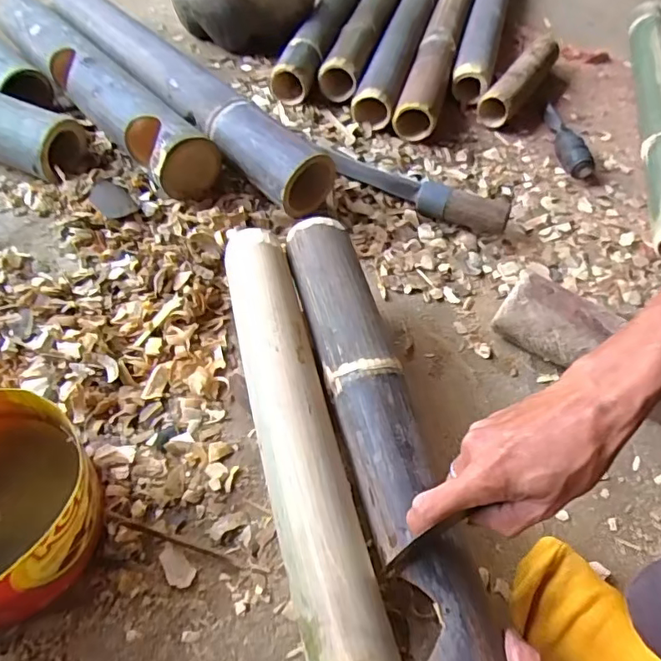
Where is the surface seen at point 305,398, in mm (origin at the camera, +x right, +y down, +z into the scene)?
(-19, 52, 407)

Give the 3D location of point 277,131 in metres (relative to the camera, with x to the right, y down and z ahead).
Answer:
(-0.060, -0.225, 0.597)

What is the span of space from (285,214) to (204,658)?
16.76 inches

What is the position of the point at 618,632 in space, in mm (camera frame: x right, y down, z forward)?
(198, 208, 376)

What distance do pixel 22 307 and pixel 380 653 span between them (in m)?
0.436

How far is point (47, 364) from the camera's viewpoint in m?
0.475

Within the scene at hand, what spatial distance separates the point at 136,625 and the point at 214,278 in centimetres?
32.5

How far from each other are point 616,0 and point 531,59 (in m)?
0.438

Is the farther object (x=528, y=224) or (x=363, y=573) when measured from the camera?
(x=528, y=224)

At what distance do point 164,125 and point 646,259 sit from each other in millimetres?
573

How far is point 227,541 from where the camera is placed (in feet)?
1.380

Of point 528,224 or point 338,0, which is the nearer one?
point 528,224

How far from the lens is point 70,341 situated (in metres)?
0.487

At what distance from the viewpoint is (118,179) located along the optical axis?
62.0 centimetres

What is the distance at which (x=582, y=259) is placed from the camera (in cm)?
63.0

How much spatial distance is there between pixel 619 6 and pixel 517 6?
238 mm

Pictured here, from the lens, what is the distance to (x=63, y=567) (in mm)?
363

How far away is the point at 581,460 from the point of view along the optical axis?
1.010 feet

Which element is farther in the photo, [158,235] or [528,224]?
[528,224]

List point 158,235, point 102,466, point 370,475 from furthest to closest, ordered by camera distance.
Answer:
point 158,235 → point 102,466 → point 370,475

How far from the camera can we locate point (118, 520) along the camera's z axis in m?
0.413

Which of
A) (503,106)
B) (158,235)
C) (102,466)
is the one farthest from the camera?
(503,106)

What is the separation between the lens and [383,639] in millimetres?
332
